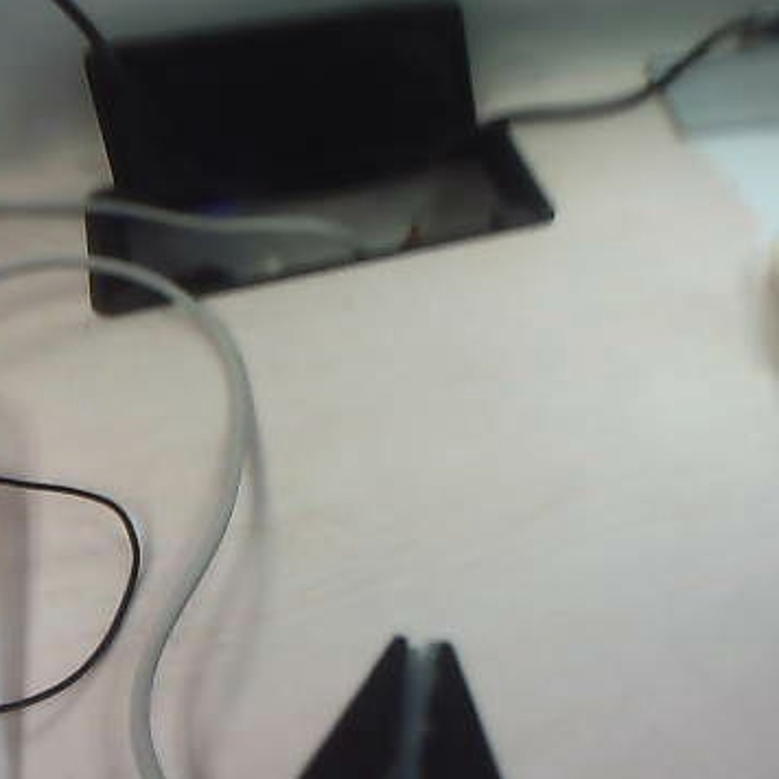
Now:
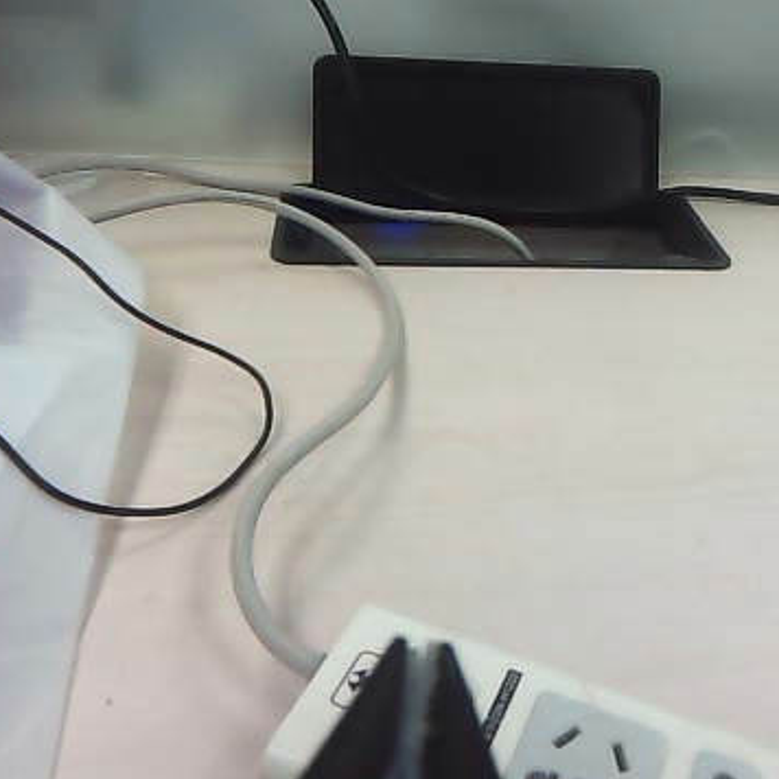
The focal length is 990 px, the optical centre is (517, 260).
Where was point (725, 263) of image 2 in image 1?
[551, 212]
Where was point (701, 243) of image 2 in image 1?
[527, 187]
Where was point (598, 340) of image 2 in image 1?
[437, 352]
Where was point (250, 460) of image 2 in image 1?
[128, 599]
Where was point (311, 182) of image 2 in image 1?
[113, 188]
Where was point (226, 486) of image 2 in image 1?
[112, 635]
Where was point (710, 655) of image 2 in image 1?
[566, 717]
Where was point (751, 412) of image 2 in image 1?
[585, 415]
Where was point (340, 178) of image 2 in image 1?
[142, 182]
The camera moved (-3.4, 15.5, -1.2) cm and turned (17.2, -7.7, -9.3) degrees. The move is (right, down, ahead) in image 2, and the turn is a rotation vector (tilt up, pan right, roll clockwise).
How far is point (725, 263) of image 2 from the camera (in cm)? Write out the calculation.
Match in image 1: (551, 212)
Lens distortion: small
With the camera's turn undone = (551, 212) rotated by (-17.2, 7.7, 9.3) degrees = (672, 533)
Disparity in y = 533 - 263 = 270 px
Pixels from centre = 533 - 260 = 273 px
Depth = (focal length * move down - pixels from centre * move ahead) / disparity = (990 * 15.5 - 273 * (-1.2)) / 270 = (15345 - (-327.6)) / 270 = 15672.6 / 270 = 58.0 cm
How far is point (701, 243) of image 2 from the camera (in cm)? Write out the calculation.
Match in image 1: (527, 187)
Lens distortion: small
With the camera's turn undone = (527, 187) rotated by (-17.2, 7.7, 9.3) degrees = (651, 502)
Disparity in y = 502 - 243 = 259 px
Pixels from centre = 502 - 260 = 242 px
Depth = (focal length * move down - pixels from centre * move ahead) / disparity = (990 * 15.5 - 242 * (-1.2)) / 259 = (15345 - (-290.4)) / 259 = 15635.4 / 259 = 60.4 cm
